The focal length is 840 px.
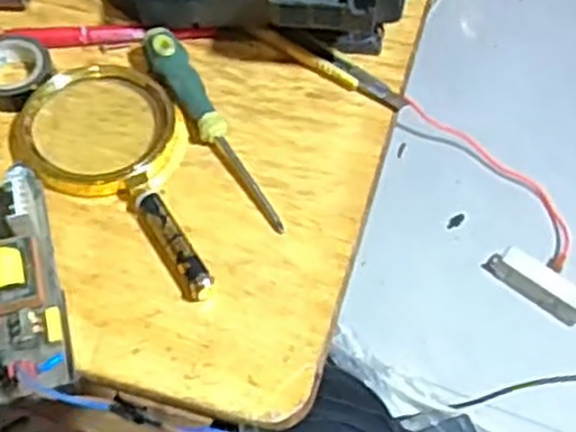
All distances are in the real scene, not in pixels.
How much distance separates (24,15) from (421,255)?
661mm

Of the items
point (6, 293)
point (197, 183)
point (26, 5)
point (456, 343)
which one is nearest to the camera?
point (6, 293)

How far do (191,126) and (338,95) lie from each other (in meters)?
0.093

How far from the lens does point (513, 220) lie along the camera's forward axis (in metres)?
1.106

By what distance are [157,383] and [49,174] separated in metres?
0.143

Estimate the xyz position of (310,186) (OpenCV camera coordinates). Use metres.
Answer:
(0.013, -0.017, 0.485)

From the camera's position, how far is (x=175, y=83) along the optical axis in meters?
0.506

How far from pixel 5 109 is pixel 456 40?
3.072 feet

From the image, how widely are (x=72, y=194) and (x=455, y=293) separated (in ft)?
2.178

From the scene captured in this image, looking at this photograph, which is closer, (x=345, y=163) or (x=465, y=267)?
(x=345, y=163)

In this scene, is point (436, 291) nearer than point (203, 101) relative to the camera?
No

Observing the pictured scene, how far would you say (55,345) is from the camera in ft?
1.373

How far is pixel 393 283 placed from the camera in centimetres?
108.0

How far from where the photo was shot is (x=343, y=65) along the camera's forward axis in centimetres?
52.9

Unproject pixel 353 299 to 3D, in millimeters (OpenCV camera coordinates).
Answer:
(83, 106, 1074)

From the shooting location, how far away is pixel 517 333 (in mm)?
1022

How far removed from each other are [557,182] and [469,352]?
0.290 metres

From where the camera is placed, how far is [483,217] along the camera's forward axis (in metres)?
1.107

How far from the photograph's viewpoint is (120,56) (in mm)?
540

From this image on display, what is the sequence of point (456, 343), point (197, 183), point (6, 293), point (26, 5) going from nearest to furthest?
point (6, 293)
point (197, 183)
point (26, 5)
point (456, 343)

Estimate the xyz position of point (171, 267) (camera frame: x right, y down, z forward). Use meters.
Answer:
(-0.063, 0.028, 0.456)

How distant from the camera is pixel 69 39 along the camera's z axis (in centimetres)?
53.3

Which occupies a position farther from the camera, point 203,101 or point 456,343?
point 456,343
